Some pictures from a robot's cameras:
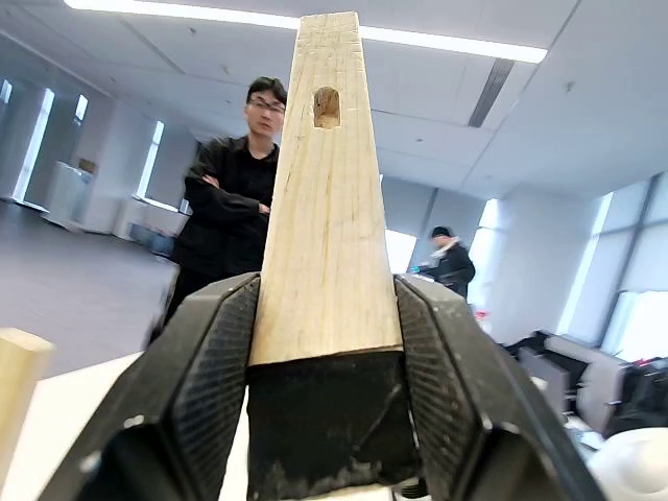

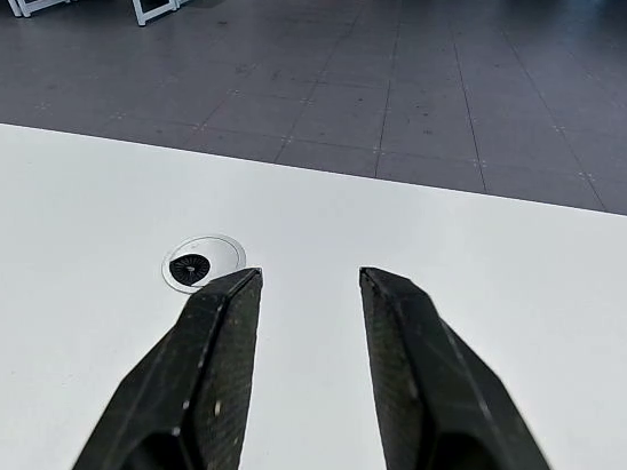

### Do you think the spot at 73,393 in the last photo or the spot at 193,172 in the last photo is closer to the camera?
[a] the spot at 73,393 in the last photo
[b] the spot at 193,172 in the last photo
[a]

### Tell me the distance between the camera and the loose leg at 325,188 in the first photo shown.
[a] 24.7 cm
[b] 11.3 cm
[b]

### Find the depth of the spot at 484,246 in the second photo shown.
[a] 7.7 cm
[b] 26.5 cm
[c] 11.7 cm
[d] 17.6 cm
[b]

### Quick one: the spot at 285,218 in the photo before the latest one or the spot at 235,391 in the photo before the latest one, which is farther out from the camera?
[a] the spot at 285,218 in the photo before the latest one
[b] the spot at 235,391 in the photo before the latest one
[a]

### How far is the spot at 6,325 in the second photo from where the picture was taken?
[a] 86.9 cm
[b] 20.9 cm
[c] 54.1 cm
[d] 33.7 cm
[b]

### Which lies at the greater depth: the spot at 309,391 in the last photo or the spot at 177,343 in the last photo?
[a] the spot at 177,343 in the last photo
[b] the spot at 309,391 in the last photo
[b]

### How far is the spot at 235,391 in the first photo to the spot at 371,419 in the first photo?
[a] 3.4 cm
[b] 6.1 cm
[a]

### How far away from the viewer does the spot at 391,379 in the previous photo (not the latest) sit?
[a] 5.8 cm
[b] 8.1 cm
[b]

